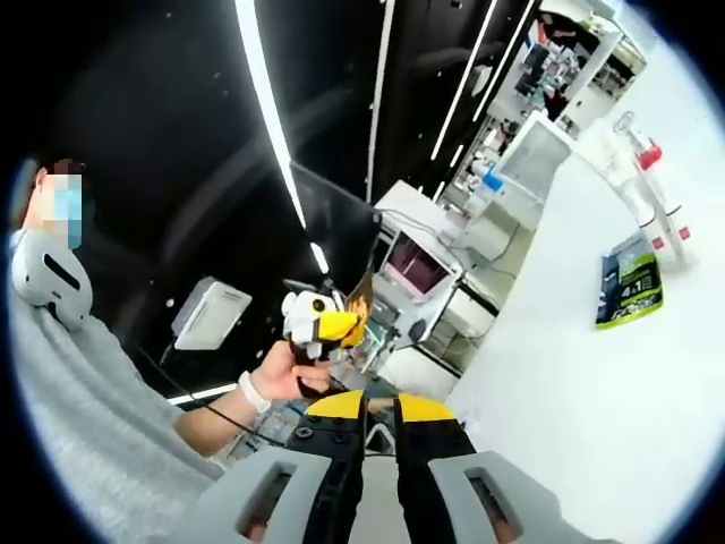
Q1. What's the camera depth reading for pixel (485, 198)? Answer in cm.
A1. 280

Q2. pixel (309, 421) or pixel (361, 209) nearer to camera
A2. pixel (309, 421)

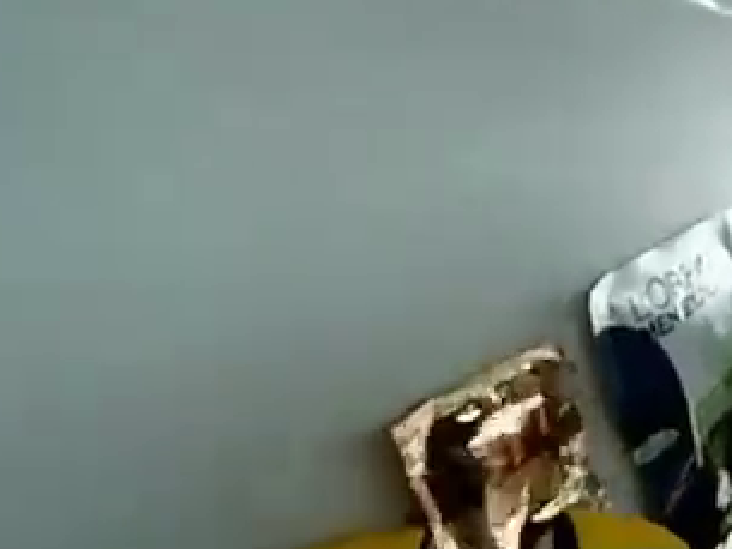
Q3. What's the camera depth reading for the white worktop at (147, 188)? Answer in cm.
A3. 11

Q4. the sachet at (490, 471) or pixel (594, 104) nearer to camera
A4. sachet at (490, 471)

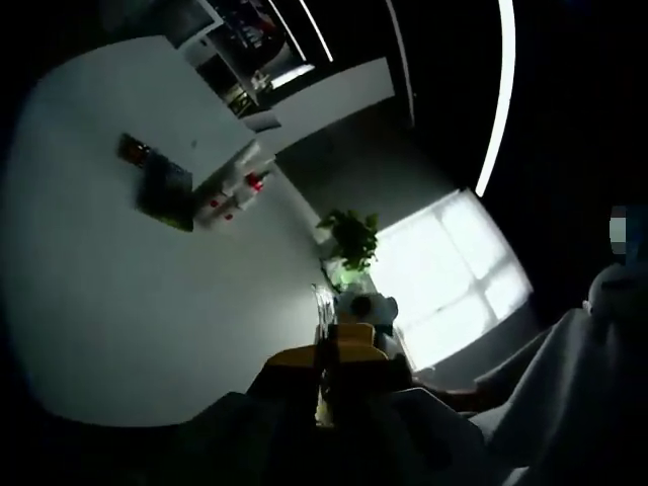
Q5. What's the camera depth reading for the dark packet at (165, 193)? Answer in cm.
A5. 28

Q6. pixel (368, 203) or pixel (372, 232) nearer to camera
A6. pixel (372, 232)

